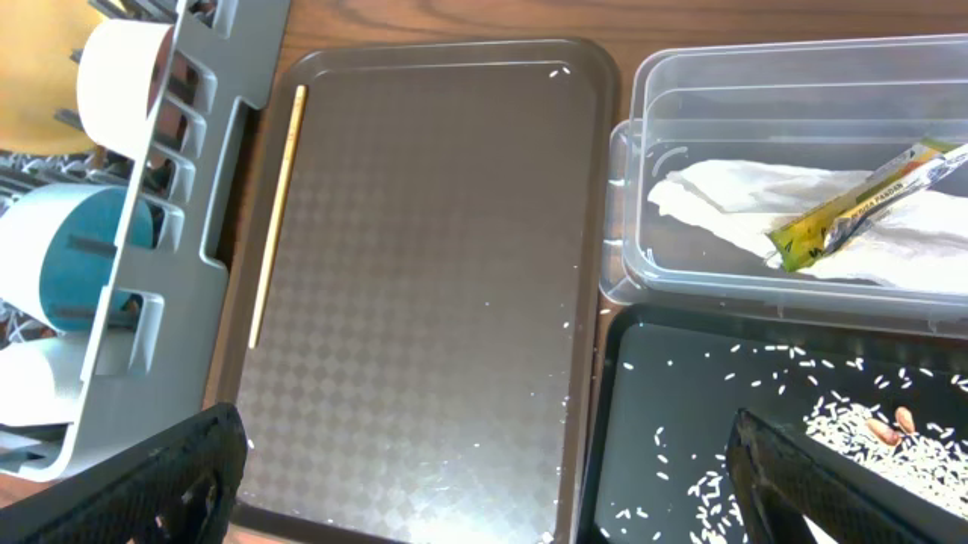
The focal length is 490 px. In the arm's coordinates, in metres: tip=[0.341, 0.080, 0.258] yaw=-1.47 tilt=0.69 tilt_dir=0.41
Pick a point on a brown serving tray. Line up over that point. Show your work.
Brown serving tray: at (439, 302)
Spot straight below the gripper: (575, 401)
Gap right in the picture ≈ -0.101 m
Gap up in the picture ≈ 0.074 m
Picture right, in the arm's axes = (cos(yaw), sin(yaw)) = (cos(-1.47), sin(-1.47)) = (0.101, -0.995)
Picture up, in the arm's axes = (-sin(yaw), cos(yaw)) = (0.995, 0.101)
Move = gap right · picture right + gap up · picture up = -0.101 · (0.101, -0.995) + 0.074 · (0.995, 0.101) = (0.063, 0.108) m
Target = tip + move = (0.341, 0.080) + (0.063, 0.108) = (0.404, 0.188) m
Distance to move = √(0.063² + 0.108²) = 0.125 m
Already lined up (within 0.02 m)? 0.125 ≥ 0.02, so no
